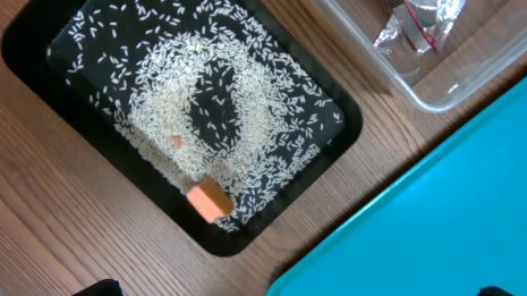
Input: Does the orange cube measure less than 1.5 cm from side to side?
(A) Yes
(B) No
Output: (B)
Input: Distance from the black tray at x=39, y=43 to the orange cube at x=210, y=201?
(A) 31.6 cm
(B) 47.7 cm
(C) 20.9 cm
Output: (C)
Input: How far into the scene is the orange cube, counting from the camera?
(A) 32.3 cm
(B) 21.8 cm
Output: (A)
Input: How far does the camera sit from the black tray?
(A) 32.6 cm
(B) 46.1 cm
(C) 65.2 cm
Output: (A)
